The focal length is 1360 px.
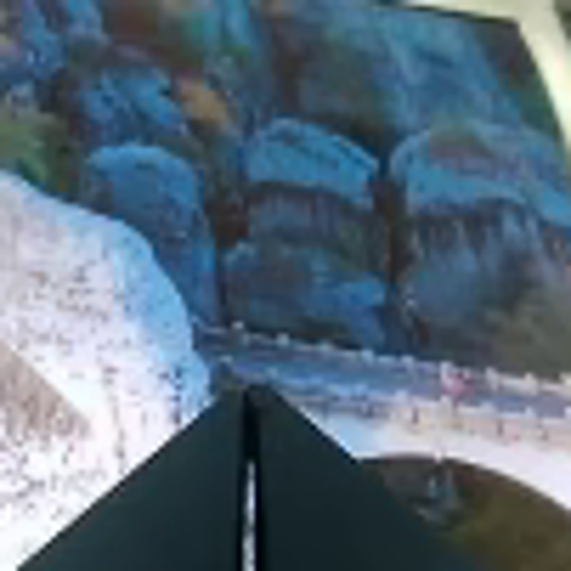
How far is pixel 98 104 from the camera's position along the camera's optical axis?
805 millimetres

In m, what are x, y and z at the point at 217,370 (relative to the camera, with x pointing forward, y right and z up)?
(0.688, -0.034, -0.043)

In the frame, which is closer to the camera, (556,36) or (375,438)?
(375,438)

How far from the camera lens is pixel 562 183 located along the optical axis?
2.929 ft

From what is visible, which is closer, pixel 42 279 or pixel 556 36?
pixel 42 279

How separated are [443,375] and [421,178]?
0.540 feet

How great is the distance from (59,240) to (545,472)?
28.0 centimetres

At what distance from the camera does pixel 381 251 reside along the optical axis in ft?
2.594

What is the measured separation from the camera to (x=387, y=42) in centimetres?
95.3

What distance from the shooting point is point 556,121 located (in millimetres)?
943

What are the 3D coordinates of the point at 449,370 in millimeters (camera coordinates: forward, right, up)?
(736, 88, -45)

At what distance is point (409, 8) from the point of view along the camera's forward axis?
0.993 metres

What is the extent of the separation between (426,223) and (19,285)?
0.863 ft

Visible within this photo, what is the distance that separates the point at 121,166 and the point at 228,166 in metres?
0.067

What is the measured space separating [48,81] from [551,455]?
36.2 cm

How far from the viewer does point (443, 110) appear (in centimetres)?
91.2

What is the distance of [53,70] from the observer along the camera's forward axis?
815 millimetres

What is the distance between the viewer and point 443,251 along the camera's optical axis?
0.815m

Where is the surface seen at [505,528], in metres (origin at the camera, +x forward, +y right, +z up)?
(0.674, 0.107, -0.118)

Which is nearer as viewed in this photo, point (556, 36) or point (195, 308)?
point (195, 308)

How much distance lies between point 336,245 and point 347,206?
0.124 ft
